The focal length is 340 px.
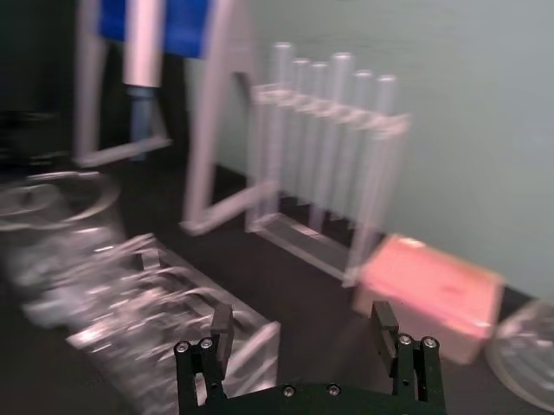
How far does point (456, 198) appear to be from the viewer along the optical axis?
68.3 centimetres

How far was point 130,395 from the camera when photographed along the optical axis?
26.9 centimetres

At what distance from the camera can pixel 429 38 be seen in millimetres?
602

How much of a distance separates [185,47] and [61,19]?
0.557 metres

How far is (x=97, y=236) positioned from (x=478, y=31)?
2.119 ft

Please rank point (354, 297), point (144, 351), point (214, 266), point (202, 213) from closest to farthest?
1. point (144, 351)
2. point (354, 297)
3. point (214, 266)
4. point (202, 213)

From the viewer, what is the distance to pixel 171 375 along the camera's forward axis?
0.283m

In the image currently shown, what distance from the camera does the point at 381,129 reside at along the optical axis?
30.5cm

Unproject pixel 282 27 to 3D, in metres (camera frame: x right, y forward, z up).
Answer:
(0.014, 0.767, 0.410)

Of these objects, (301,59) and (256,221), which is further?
(301,59)

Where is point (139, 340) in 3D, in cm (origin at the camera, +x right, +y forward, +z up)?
(-12.3, 30.6, -12.0)

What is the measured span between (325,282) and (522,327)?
18.5 centimetres

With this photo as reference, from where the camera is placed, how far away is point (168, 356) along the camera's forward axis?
29.6cm

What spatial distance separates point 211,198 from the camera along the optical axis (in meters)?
0.535

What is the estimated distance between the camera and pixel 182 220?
48.1cm

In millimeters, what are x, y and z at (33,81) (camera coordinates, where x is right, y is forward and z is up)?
(-556, 772, 290)

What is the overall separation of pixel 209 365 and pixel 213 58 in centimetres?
32.4

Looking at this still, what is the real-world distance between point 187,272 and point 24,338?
0.520 ft

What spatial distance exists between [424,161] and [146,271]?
1.875ft

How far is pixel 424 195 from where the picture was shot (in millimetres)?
720

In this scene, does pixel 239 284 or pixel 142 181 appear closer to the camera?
pixel 239 284

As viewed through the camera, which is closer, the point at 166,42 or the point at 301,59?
the point at 166,42

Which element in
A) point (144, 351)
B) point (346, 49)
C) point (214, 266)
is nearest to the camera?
point (144, 351)
